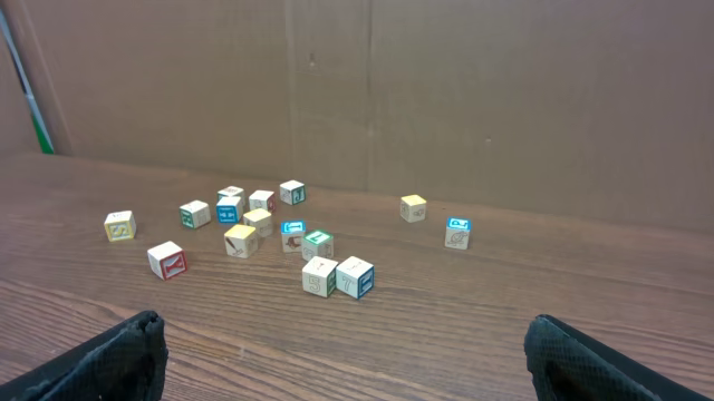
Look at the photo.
[INFO] nearest to tool tip (the cream cube at pixel (241,235) vs the white printed cube at pixel (318,271)): The white printed cube.
[INFO] the butterfly cube at pixel (167,255) horizontal side vs hand: Left.
[INFO] the butterfly cube at pixel (167,255) depth (from camera): 41.6 centimetres.
